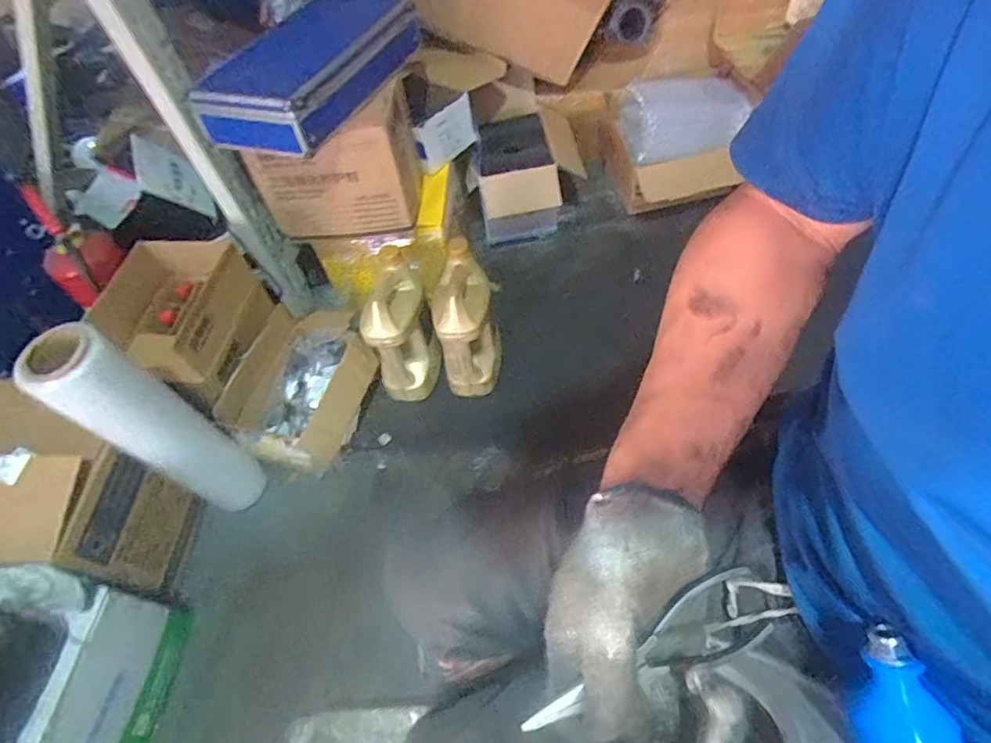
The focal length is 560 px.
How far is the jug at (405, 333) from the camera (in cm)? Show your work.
Edge pixels: (380, 250), (422, 400)
True span: about 34.6 cm
Span in the image = sqrt((422 - 380)^2 + (400 - 250)^2) = 156 px
Distance from the camera = focal length * true span / span in the image = 560 * 34.6 / 156 = 124.2 cm
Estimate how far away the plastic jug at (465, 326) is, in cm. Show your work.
Edge pixels: (452, 237), (476, 397)
True span: about 35.9 cm
Span in the image = sqrt((476 - 452)^2 + (397 - 237)^2) = 162 px
Distance from the camera = focal length * true span / span in the image = 560 * 35.9 / 162 = 124.1 cm
